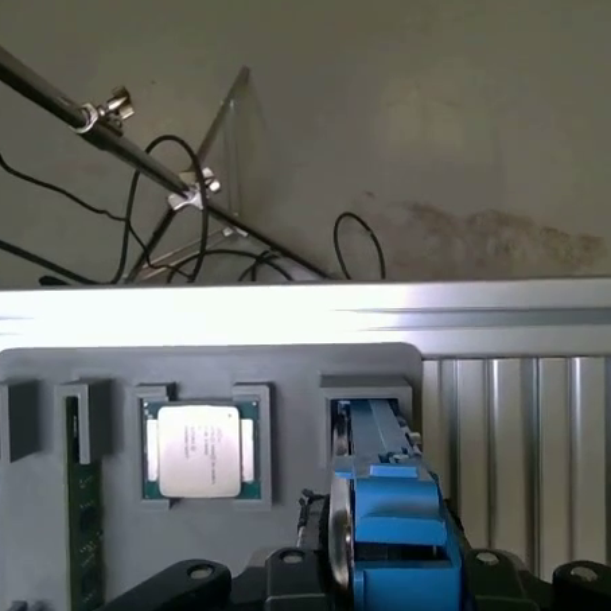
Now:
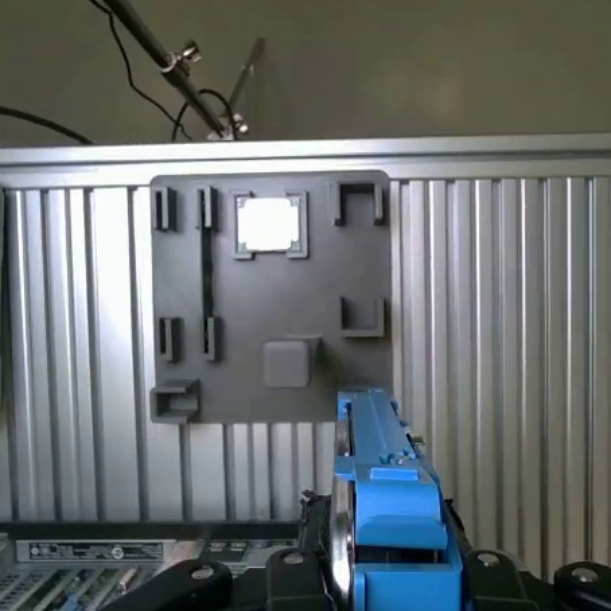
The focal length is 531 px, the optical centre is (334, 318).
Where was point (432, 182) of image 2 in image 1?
[495, 360]
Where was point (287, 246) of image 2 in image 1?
[235, 491]
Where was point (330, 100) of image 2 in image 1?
[326, 139]
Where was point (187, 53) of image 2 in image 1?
[115, 105]
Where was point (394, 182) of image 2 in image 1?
[430, 361]
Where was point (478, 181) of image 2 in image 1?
[580, 360]
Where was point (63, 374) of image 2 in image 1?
out of view
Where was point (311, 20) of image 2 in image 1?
[304, 47]
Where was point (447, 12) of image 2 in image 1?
[463, 39]
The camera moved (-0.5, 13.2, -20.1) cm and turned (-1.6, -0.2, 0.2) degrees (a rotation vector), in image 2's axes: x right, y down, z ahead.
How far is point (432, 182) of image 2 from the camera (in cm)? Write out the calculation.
In image 1: (495, 360)
Lens distortion: small
With the camera's turn undone = (495, 360) rotated by (1.6, 0.2, -0.2) degrees = (497, 345)
Disparity in y = 345 − 182 = 163 px
Pixels from centre = 345 − 318 = 27 px
Depth = (focal length × move down − pixels from centre × move ahead) / disparity = (531 × 13.2 − 27 × (-20.1)) / 163 = (7009.2 − (-542.7)) / 163 = 7551.9 / 163 = 46.3 cm
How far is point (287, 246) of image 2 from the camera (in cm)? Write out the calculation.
In image 1: (235, 491)
Lens distortion: small
With the camera's turn undone = (235, 491) rotated by (1.6, 0.2, -0.2) degrees = (238, 475)
Disparity in y = 475 − 246 = 229 px
Pixels from centre = 475 − 318 = 157 px
Depth = (focal length × move down − pixels from centre × move ahead) / disparity = (531 × 13.2 − 157 × (-20.1)) / 229 = (7009.2 − (-3155.7)) / 229 = 10164.9 / 229 = 44.4 cm
